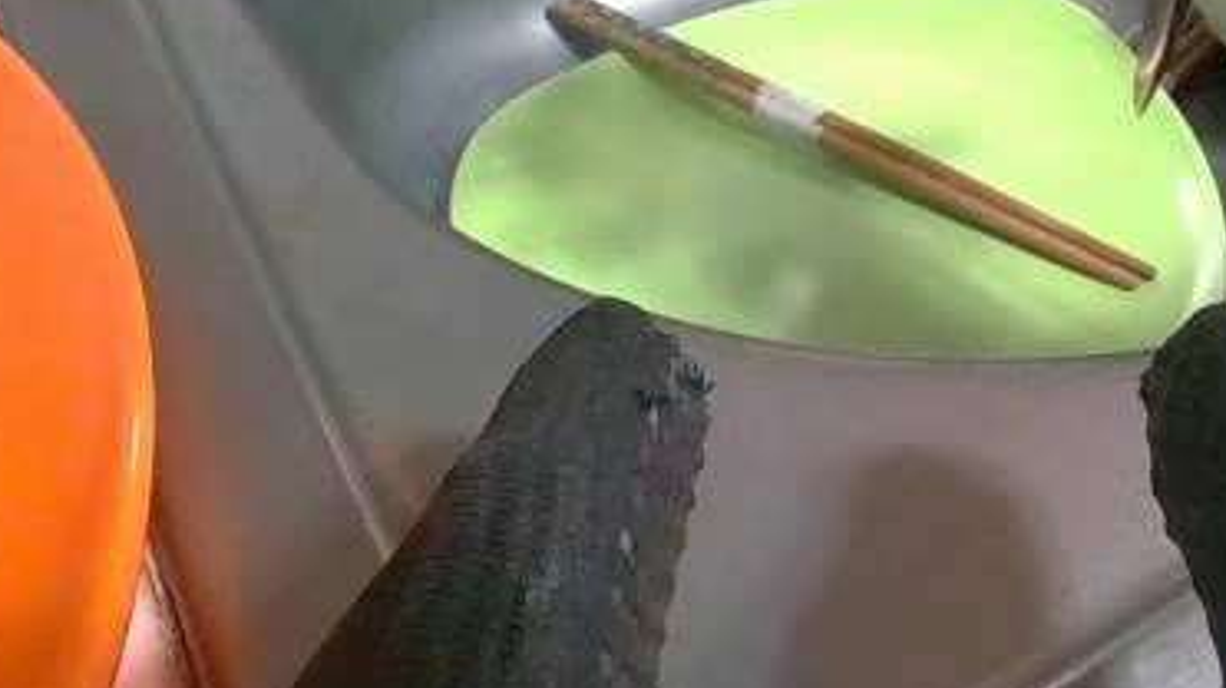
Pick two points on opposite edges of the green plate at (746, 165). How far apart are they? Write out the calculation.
Actual size ≈ 22.4 cm
Opposite edges: (460, 165), (1207, 165)
Size in the image = 1207 − 460 = 747 px
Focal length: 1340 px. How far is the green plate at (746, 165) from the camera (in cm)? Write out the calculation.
Depth = focal length × actual size ÷ size in the image = 1340 × 22.4 ÷ 747 = 40.2 cm
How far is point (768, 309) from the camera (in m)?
0.363
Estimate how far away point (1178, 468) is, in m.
0.102
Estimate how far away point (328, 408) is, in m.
0.135
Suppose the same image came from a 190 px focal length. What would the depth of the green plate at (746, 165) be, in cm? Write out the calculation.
Depth = focal length × actual size ÷ size in the image = 190 × 22.4 ÷ 747 = 5.7 cm
